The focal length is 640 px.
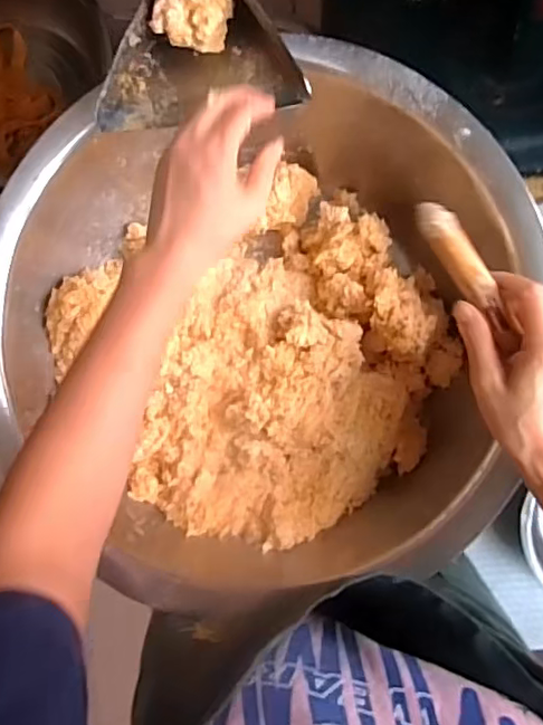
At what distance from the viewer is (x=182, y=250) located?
0.42 m

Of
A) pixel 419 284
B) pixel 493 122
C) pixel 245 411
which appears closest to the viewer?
pixel 245 411

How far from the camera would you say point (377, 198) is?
0.64 meters

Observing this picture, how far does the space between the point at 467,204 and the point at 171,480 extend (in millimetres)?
353

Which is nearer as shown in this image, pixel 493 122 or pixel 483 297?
pixel 483 297

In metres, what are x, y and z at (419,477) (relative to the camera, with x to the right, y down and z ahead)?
(0.139, 0.105, 0.622)

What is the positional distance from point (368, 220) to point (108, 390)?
0.994ft

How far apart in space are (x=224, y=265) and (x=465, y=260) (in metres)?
0.25

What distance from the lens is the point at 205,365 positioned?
0.57 metres

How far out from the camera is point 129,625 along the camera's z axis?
55.8 centimetres

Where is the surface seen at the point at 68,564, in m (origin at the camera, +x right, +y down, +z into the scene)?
(-0.118, 0.115, 0.383)

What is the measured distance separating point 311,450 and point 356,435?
44 millimetres

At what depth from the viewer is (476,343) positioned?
44.7 cm

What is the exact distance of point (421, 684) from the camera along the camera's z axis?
29.9 centimetres

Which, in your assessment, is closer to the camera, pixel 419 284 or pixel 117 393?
pixel 117 393

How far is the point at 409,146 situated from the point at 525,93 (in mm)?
323

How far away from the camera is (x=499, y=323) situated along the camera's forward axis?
1.458 feet

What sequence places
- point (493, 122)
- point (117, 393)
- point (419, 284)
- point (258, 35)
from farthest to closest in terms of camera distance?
point (493, 122) → point (419, 284) → point (258, 35) → point (117, 393)

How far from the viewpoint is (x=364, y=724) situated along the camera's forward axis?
10.84 inches

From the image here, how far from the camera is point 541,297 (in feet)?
1.41

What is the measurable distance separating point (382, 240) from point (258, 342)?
0.495 feet

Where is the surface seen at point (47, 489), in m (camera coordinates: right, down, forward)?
(-0.130, 0.073, 0.380)

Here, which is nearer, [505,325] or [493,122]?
[505,325]
